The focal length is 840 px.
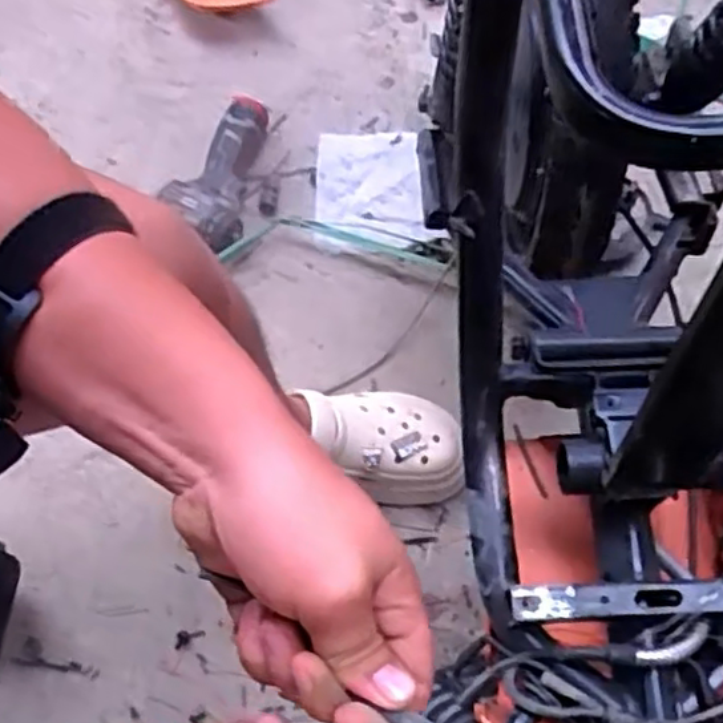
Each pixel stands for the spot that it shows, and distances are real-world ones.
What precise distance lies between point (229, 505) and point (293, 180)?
2.792ft

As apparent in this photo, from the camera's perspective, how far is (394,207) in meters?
1.07

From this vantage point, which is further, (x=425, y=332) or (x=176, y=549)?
(x=425, y=332)

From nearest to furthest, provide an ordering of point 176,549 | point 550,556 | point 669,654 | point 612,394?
point 669,654 → point 612,394 → point 550,556 → point 176,549

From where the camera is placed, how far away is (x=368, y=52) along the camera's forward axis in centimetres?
118.4

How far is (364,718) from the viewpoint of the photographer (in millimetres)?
298

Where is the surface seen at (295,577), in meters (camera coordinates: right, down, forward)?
(-0.024, 0.077, 0.291)

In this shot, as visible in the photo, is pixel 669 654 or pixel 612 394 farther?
pixel 612 394

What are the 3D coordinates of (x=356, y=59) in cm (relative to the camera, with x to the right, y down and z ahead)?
(-0.9, -40.6, 118.6)

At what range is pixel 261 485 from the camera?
299 mm

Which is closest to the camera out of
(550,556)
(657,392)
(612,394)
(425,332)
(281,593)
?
(281,593)

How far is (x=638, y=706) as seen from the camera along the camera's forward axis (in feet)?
1.78

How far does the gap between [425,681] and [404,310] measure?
0.73 metres

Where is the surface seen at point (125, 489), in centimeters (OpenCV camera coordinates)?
(-26.6, 14.5, 92.0)

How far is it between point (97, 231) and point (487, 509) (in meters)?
0.37

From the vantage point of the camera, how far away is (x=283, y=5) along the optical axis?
4.016ft

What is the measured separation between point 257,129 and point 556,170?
50.0cm

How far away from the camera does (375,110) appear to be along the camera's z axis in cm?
113.8

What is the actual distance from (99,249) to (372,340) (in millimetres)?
693

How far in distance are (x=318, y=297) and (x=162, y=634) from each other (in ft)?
1.45

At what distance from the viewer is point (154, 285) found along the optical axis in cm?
33.5

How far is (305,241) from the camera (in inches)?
41.39
